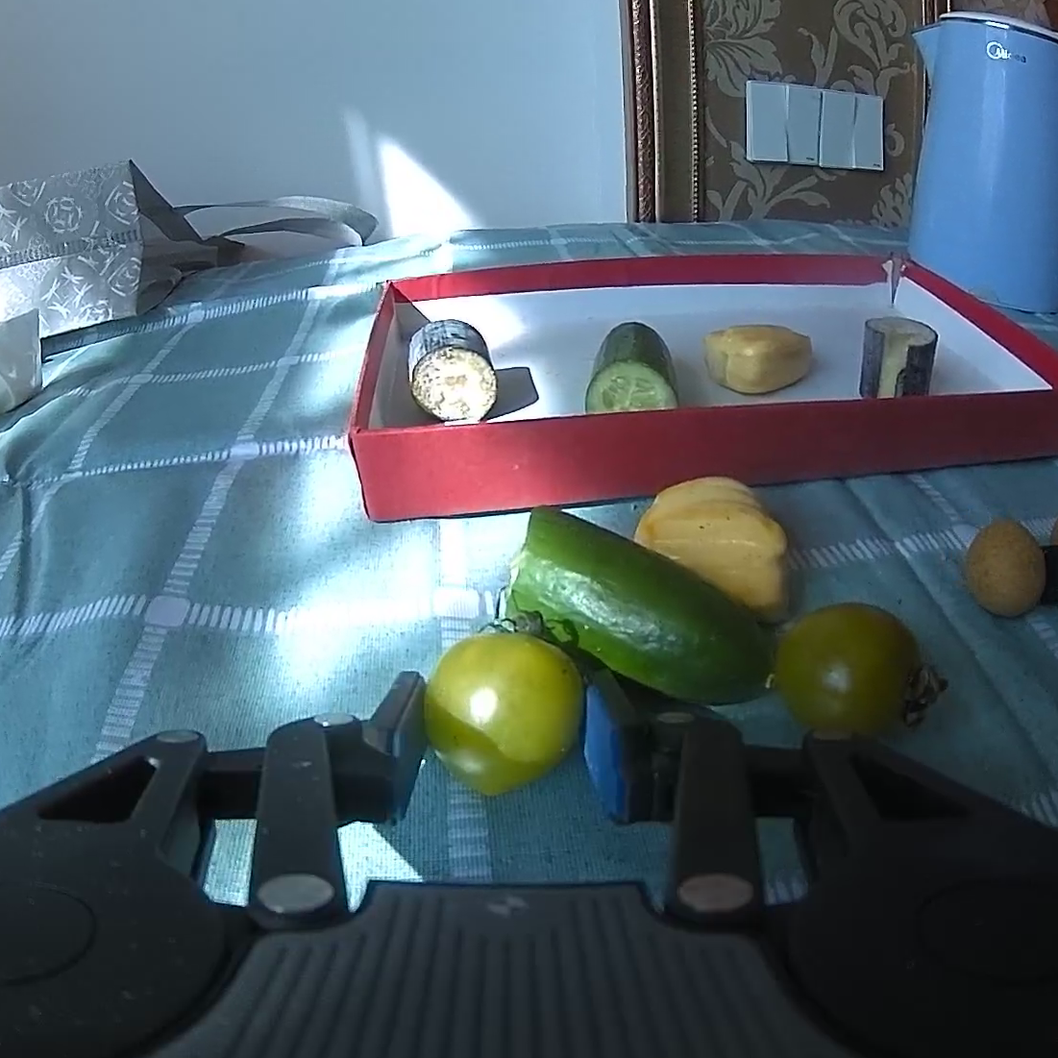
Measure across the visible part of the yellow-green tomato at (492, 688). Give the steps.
Real span ≈ 3.2 cm
Endpoints: (464, 639), (543, 774)
Span in the image = √((543 − 464)² + (774 − 639)²) = 156 px
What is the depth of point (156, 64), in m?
0.600
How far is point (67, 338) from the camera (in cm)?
44.4
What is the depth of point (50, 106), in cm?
59.7
